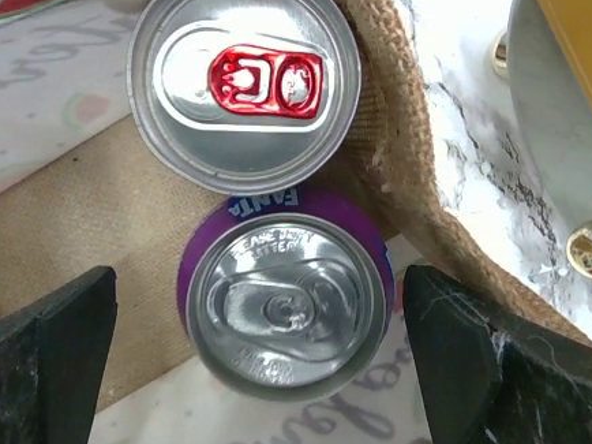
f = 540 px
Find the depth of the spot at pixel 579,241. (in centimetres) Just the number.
20.9
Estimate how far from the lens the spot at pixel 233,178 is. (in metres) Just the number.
0.121
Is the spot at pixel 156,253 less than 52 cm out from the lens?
Yes.
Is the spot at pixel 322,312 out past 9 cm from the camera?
Yes.
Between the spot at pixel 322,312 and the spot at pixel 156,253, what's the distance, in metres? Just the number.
0.131
